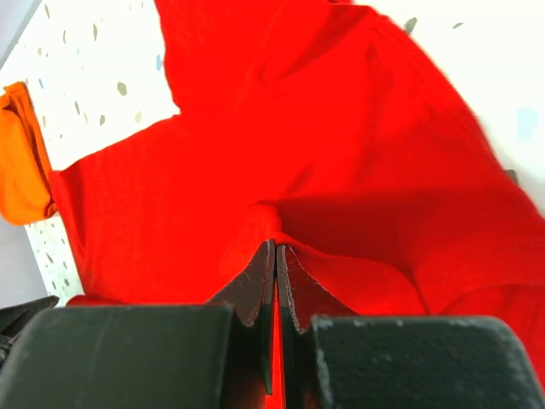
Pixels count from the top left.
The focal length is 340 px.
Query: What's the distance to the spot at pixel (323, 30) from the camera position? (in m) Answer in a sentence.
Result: The camera's distance to the spot at pixel (323, 30) comes out to 0.204 metres.
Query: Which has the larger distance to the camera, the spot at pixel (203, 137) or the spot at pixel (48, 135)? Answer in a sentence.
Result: Of the spot at pixel (203, 137) and the spot at pixel (48, 135), the one sitting further away is the spot at pixel (48, 135).
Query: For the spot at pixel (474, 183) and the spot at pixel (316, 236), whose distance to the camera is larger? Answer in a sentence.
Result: Seen from the camera, of the spot at pixel (474, 183) and the spot at pixel (316, 236) the further one is the spot at pixel (316, 236).
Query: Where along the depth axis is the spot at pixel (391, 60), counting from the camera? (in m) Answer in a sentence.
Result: From the viewpoint of this photo, the spot at pixel (391, 60) is 0.188 metres away.
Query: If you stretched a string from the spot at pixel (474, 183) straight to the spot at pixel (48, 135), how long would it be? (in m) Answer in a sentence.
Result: Measured in 3D, the distance from the spot at pixel (474, 183) to the spot at pixel (48, 135) is 0.555 metres.
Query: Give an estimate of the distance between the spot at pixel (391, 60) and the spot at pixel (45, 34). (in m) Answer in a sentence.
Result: distance from the spot at pixel (391, 60) to the spot at pixel (45, 34) is roughly 0.454 metres
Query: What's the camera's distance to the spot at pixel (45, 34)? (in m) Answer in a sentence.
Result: Measured from the camera, the spot at pixel (45, 34) is 0.423 metres away.
